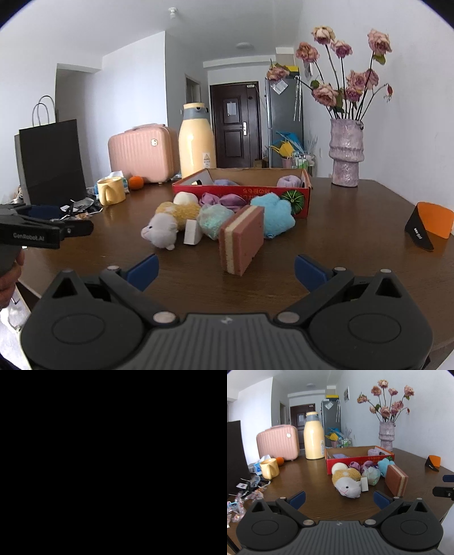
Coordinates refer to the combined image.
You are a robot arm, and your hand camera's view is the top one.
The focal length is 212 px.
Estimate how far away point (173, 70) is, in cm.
284.4
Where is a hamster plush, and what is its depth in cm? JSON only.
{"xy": [167, 224], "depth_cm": 35.9}
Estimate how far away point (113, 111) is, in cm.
291.3
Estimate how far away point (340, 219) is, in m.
0.43
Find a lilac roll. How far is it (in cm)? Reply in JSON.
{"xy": [289, 181], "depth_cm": 54.5}
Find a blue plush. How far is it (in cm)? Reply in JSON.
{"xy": [276, 213], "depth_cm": 37.5}
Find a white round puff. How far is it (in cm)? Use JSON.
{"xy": [186, 198], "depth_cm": 45.8}
